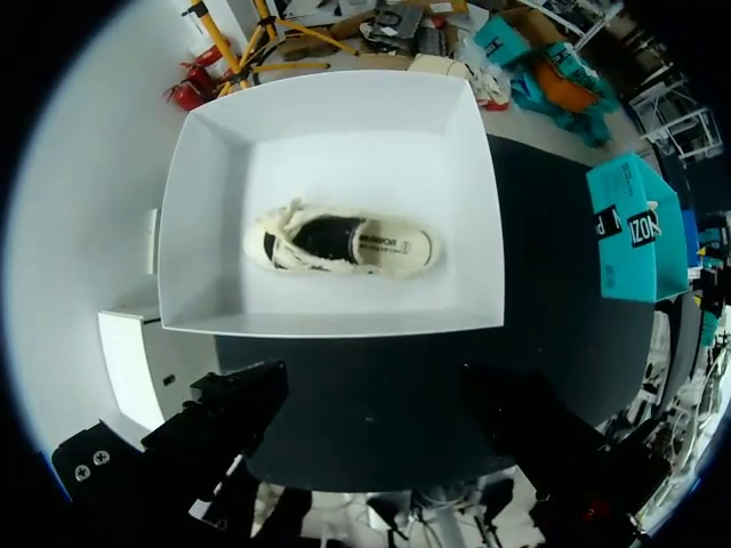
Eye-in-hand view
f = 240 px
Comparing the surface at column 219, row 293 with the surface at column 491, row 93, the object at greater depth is the surface at column 491, row 93.
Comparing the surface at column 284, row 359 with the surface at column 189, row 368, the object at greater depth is the surface at column 189, row 368.
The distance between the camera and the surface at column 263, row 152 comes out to 335 mm.
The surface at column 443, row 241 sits 343 mm from the camera.
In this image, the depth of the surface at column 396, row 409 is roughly 345 mm.
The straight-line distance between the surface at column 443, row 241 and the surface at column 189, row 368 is 909 mm.
